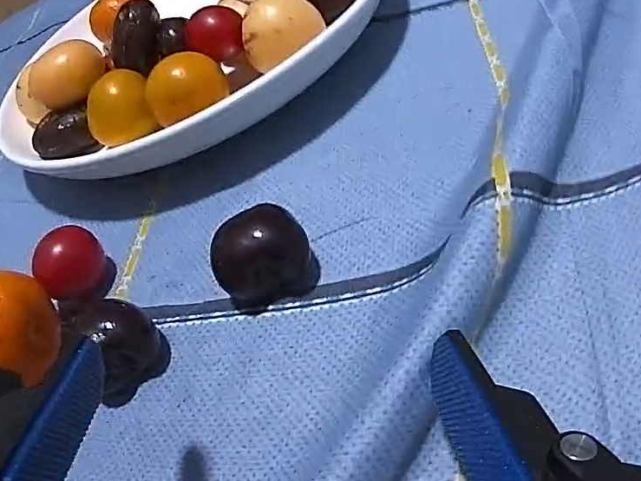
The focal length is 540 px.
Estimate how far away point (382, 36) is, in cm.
26.1
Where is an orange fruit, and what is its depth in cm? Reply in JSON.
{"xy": [3, 319], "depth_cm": 16.6}
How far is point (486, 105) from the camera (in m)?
0.199
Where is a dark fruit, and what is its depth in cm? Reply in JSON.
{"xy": [263, 257], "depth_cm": 16.6}
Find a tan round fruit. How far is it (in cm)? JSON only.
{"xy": [282, 22], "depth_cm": 22.2}
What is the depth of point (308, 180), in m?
0.211
